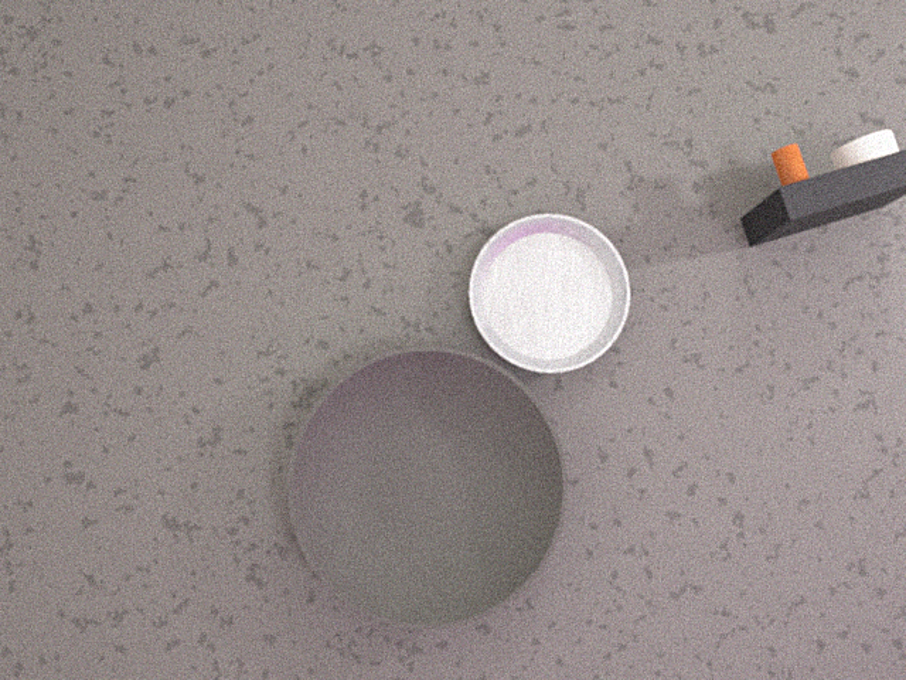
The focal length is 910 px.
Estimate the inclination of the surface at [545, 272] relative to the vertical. Around 90 deg
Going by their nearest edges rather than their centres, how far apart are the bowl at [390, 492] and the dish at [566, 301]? Around 16 mm
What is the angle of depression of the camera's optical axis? Around 83 deg
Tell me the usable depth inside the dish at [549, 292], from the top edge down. Around 12 mm
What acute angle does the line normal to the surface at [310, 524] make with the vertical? Around 53 deg
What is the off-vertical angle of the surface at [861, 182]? Around 90 deg
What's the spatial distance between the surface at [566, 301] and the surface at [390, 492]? Around 163 mm
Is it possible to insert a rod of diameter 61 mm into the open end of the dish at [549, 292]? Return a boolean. True
